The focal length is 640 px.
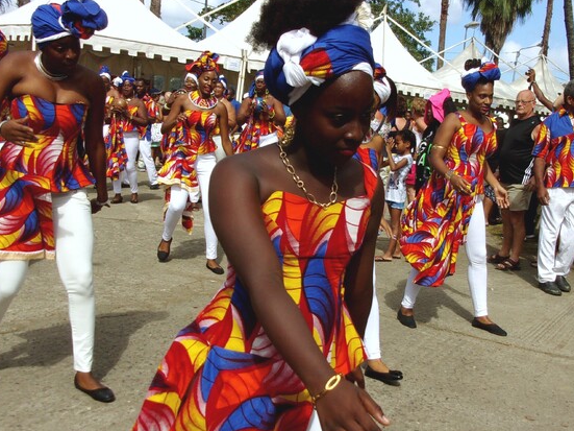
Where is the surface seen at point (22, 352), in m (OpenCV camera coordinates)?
(-1.67, 0.87, 4.04)

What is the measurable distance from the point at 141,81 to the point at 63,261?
9978mm

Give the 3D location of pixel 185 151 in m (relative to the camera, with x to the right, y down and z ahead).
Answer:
(-1.11, -0.69, 7.09)

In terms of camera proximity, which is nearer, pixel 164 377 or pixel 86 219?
pixel 164 377

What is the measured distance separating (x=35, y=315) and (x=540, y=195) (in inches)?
200

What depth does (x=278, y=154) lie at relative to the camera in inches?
68.3

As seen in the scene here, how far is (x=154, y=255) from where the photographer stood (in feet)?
23.3

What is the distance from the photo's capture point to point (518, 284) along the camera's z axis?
284 inches

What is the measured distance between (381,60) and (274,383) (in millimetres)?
17854

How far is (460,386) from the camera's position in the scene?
13.2 feet

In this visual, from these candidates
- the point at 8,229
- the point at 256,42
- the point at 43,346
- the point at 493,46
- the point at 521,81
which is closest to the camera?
the point at 256,42

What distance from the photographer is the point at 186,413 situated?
1630mm

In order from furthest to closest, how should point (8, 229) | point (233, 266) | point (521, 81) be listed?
point (521, 81), point (8, 229), point (233, 266)

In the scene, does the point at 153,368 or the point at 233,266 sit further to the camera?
the point at 153,368

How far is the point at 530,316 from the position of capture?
232 inches

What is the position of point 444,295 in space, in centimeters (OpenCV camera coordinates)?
(162, 83, 646)

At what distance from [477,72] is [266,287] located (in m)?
3.88

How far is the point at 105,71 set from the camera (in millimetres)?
12228

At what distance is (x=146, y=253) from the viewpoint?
714 centimetres

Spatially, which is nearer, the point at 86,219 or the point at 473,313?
the point at 86,219

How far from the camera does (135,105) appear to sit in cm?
1080

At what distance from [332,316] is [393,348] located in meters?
3.13

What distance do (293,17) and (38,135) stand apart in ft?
6.92
